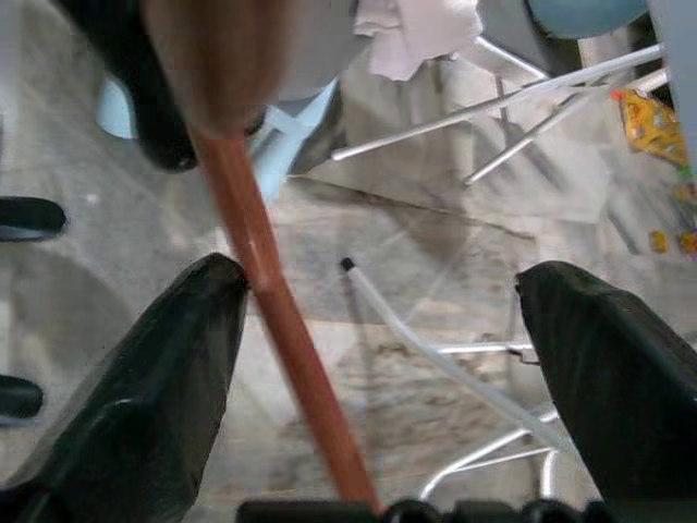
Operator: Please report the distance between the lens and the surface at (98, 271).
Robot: 28.0 inches
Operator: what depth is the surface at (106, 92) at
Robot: 28.5 inches
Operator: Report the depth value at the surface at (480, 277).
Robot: 44.9 inches
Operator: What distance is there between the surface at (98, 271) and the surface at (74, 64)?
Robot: 14.3 inches
